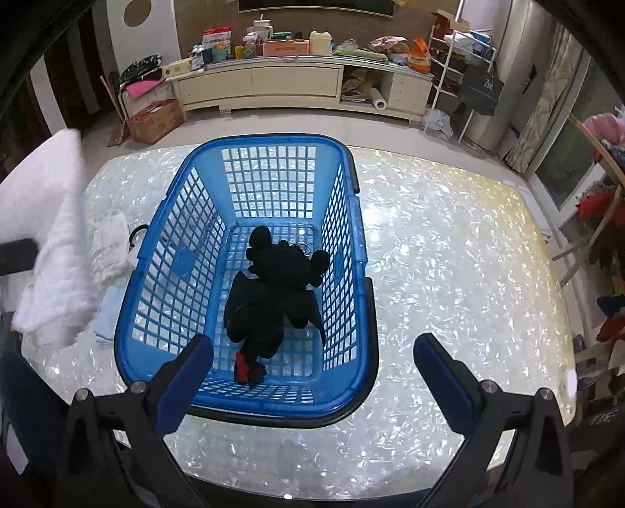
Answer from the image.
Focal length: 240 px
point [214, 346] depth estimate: 24.8 cm
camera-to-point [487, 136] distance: 122.4 cm
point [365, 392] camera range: 11.9 cm
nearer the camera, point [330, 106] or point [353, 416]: point [353, 416]
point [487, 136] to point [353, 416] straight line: 194.4 cm
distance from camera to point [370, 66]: 103.2 cm
